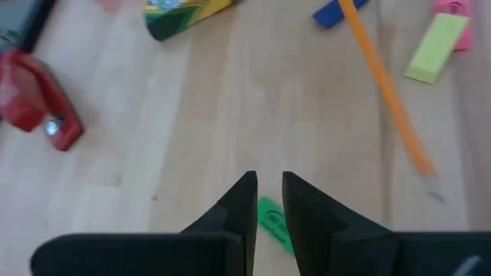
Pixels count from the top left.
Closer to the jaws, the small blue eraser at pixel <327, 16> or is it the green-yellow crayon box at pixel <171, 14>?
The small blue eraser is the nearer one.
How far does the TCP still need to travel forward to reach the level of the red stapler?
16.8 centimetres.
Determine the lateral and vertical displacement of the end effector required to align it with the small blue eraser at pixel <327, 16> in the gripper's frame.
To line the gripper up with the small blue eraser at pixel <327, 16> in its own frame, it should move 6.2 centimetres to the right and 8.4 centimetres up.
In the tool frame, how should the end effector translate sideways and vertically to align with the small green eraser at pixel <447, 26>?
The sideways and vertical offset from the gripper's axis to the small green eraser at pixel <447, 26> is 13.3 centimetres to the right and 7.2 centimetres up.
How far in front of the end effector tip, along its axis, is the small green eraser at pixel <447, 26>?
Roughly 9.7 centimetres ahead of the tips.
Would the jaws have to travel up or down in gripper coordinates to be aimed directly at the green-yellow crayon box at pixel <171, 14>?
For pointing at the green-yellow crayon box at pixel <171, 14>, the required vertical shift in the end effector's frame is up.
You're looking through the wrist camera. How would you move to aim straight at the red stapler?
24.2 centimetres to the left and 0.9 centimetres up in the gripper's frame.
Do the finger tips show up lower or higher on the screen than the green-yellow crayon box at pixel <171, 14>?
The finger tips are lower in the picture.
